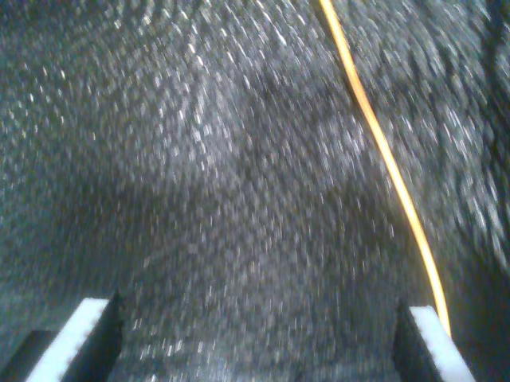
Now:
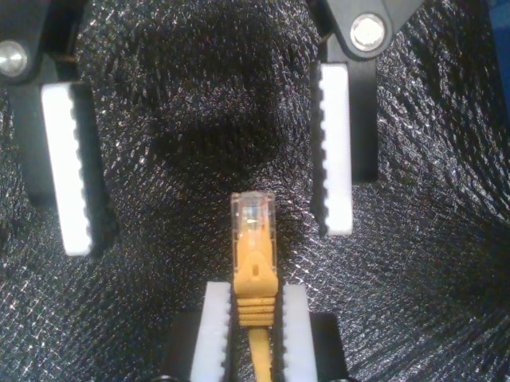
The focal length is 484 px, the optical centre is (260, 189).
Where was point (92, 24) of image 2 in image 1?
out of view
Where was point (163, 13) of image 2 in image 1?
out of view
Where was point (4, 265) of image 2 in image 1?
out of view
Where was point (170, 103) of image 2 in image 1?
out of view
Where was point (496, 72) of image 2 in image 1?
out of view
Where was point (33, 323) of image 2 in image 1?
out of view
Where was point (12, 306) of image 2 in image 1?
out of view
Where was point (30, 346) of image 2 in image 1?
out of view
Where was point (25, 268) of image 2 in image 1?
out of view
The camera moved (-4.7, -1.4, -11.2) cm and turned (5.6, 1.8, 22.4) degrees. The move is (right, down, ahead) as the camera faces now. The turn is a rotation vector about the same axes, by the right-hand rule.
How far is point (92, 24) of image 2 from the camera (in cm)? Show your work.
In image 1: out of view, so can't triangulate
Estimated depth ≈ 45.3 cm
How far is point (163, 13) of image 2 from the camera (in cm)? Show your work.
In image 1: out of view, so can't triangulate
Estimated depth ≈ 45.4 cm
